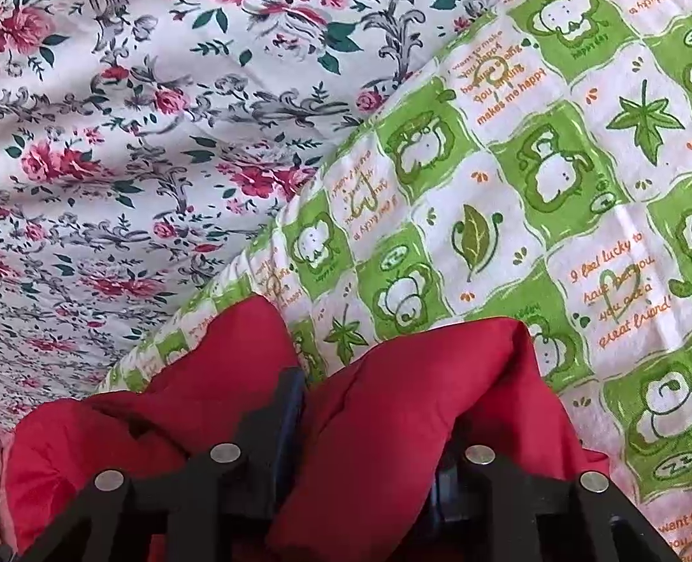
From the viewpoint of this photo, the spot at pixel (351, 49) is 0.155 metres away.
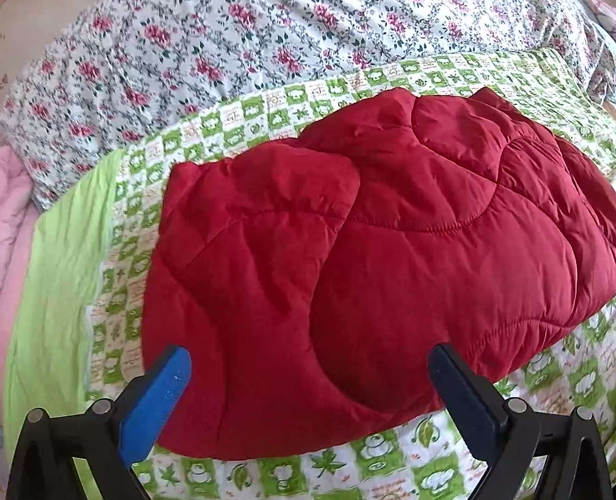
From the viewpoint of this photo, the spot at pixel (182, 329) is 0.186 metres away.
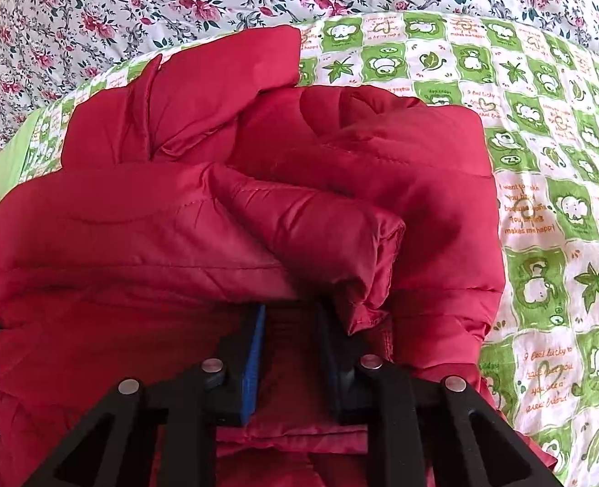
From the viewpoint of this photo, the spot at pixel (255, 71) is 0.168 metres away.
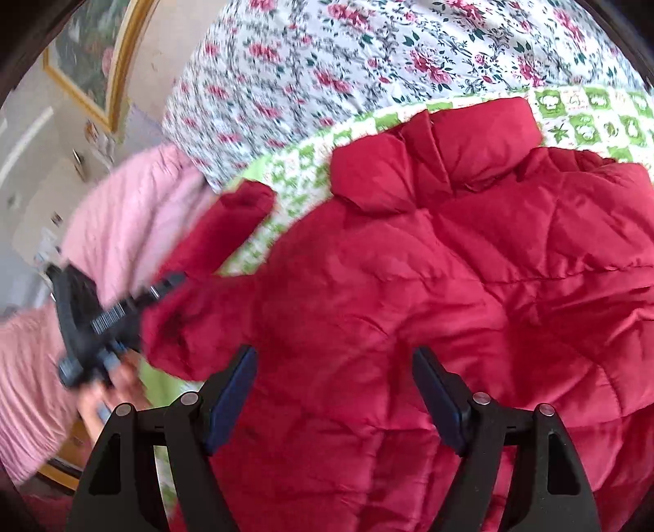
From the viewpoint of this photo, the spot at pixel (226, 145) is 0.479 metres away.
